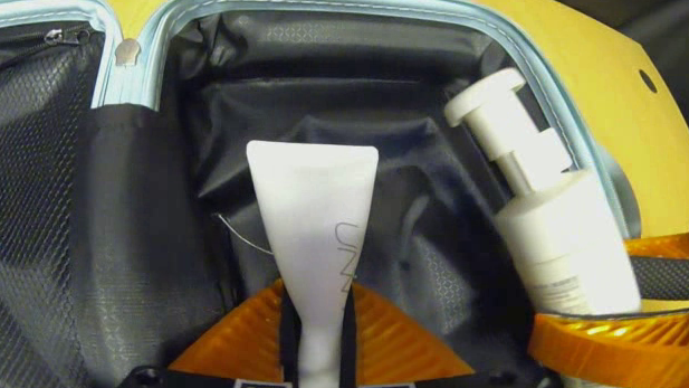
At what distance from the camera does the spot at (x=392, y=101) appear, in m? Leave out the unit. 0.209
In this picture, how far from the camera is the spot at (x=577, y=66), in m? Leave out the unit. 0.376
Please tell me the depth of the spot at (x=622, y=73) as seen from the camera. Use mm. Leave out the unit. 428
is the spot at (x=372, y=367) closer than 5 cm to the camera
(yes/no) no
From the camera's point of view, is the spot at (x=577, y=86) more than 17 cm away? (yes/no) yes
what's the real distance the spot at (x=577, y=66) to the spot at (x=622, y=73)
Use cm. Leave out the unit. 16.1
